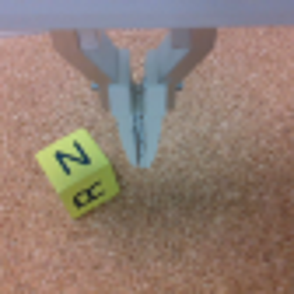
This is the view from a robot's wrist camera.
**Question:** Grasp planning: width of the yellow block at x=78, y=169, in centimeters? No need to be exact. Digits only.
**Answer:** 3

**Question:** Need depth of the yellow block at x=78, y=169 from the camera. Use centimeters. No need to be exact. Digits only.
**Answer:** 21

